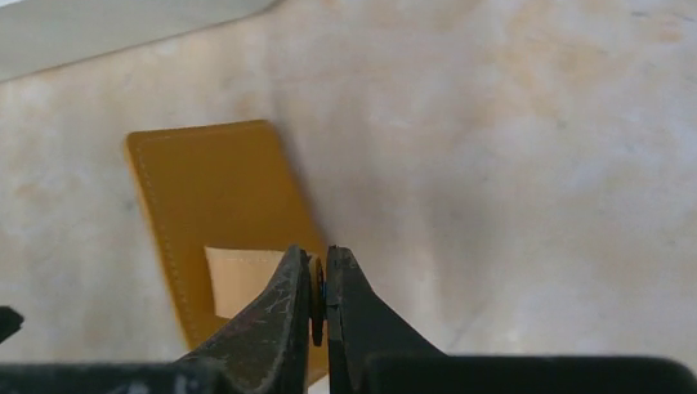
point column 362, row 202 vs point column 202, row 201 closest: point column 202, row 201
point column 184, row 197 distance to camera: 18.9 cm
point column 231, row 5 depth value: 22.2 cm
